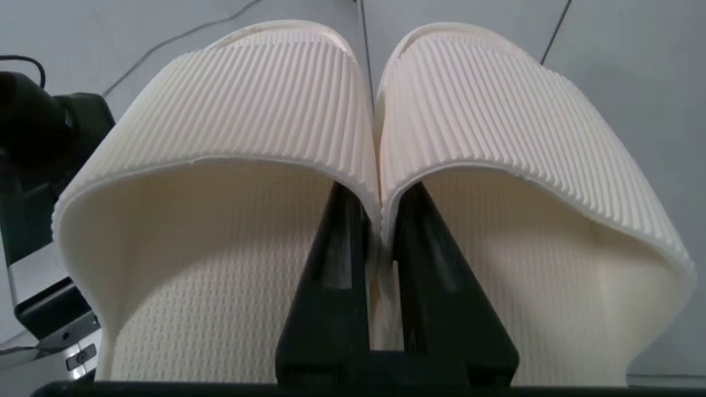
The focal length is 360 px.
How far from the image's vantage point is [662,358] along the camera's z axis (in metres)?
0.33

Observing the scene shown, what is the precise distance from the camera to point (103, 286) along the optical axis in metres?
0.12

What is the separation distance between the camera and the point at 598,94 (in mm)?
264

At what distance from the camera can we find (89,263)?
11.4 centimetres

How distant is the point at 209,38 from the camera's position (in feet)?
3.72
